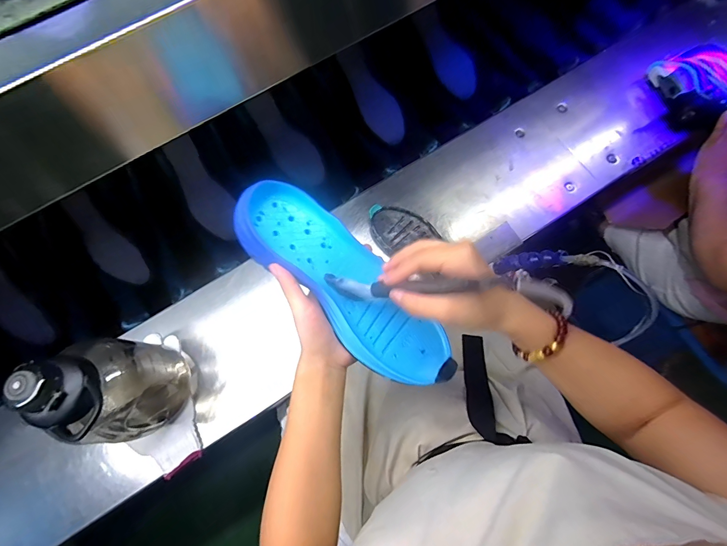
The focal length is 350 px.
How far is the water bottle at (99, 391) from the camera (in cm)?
47.1
